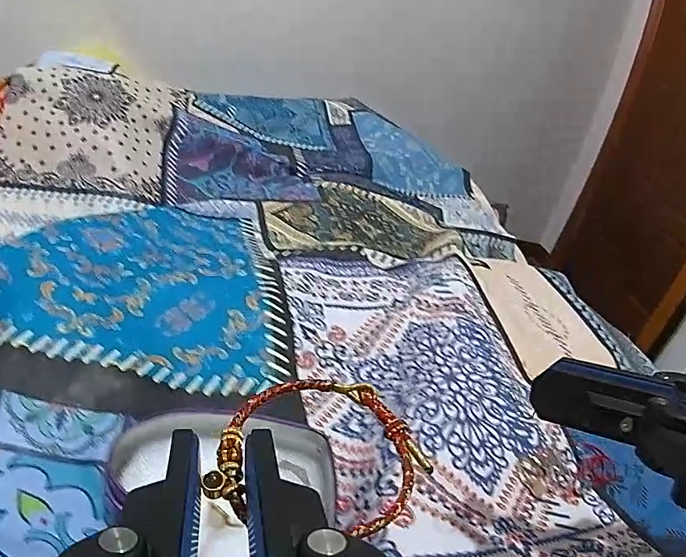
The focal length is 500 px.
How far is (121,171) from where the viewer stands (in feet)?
1.731

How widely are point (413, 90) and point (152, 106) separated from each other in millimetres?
1295

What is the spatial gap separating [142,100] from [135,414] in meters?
0.510

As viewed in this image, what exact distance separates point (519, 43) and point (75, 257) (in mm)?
1932

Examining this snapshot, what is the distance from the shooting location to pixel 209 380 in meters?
0.273

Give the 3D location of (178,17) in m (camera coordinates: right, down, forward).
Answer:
(-0.437, -0.784, 1.260)

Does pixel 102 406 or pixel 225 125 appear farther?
pixel 225 125

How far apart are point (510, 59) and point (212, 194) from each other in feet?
5.308

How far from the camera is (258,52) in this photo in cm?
142.3

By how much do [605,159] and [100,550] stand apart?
8.042 ft

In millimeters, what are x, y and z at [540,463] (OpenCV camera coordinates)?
(115, 98, 249)

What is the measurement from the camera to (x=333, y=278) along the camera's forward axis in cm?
39.7

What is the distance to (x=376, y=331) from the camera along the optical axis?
35.0cm

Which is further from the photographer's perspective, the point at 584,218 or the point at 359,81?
the point at 584,218

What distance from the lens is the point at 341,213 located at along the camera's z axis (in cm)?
55.1

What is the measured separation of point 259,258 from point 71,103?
358 millimetres

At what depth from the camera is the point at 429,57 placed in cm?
164.4

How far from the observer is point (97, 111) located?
53.9 centimetres

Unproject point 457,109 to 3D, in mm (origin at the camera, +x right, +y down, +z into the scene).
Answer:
(467, -649, 1815)

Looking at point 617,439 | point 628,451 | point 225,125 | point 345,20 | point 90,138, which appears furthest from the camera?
point 345,20

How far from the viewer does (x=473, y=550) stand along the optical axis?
0.603 ft

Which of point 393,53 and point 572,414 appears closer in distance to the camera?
point 572,414

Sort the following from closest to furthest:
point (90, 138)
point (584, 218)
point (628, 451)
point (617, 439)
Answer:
point (617, 439)
point (628, 451)
point (90, 138)
point (584, 218)
